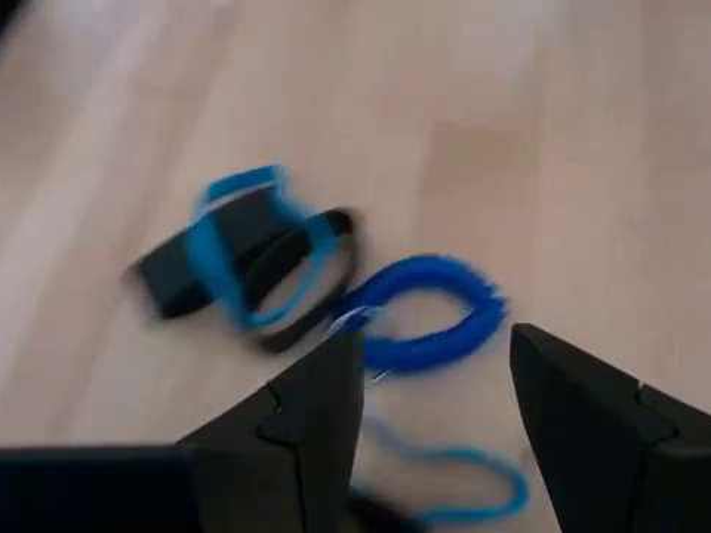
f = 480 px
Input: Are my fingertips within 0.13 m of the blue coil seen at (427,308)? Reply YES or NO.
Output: YES
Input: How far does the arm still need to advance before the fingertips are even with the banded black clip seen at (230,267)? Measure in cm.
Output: 4.5
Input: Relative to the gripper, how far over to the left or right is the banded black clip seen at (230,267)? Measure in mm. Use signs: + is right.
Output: -63
